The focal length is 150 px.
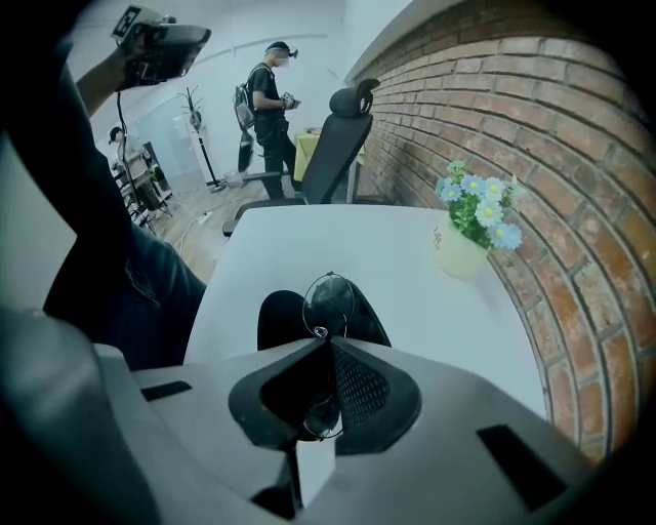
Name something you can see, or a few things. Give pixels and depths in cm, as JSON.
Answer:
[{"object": "potted blue-and-white flowers", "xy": [468, 221], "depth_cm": 17.8}]

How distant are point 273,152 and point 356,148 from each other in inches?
51.51

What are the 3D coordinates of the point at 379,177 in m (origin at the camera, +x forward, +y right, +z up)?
(0.991, 0.360, 0.599)

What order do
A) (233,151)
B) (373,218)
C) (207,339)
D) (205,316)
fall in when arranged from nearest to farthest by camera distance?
1. (207,339)
2. (205,316)
3. (373,218)
4. (233,151)

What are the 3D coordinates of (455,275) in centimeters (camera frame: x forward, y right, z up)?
(24.3, 23.8, -2.4)

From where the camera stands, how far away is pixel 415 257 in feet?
0.907

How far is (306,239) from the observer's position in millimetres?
300

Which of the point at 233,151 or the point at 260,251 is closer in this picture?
the point at 260,251

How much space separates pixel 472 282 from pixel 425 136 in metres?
0.584

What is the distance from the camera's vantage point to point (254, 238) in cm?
30.1

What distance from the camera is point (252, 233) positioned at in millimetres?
312

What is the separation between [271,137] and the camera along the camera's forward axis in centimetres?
121.4

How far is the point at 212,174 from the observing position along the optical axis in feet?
6.367

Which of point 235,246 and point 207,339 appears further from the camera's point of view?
point 235,246

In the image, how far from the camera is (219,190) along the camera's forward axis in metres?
2.029

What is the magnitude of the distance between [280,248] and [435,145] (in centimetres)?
63.7

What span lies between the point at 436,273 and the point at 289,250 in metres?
0.276

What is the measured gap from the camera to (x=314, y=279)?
0.242 meters
